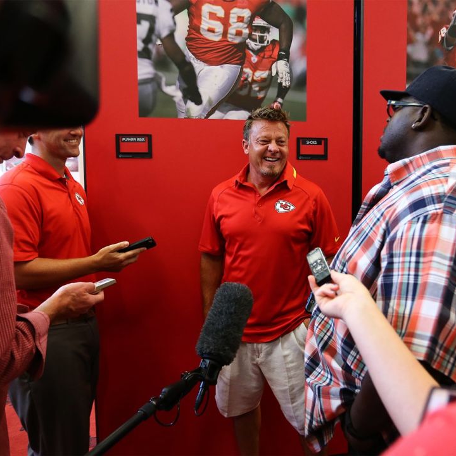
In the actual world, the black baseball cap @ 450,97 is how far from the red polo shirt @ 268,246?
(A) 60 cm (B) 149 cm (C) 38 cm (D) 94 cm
(D)
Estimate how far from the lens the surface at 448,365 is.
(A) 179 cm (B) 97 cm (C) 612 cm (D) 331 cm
(B)
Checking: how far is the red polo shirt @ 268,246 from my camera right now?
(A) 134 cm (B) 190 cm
(B)
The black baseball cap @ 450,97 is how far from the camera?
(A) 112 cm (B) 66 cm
(A)
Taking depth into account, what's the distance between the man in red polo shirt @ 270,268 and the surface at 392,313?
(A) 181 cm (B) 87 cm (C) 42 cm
(B)
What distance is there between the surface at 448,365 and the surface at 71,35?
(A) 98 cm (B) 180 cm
(A)
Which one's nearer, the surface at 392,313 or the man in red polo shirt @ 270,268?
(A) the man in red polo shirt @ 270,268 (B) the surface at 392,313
(B)
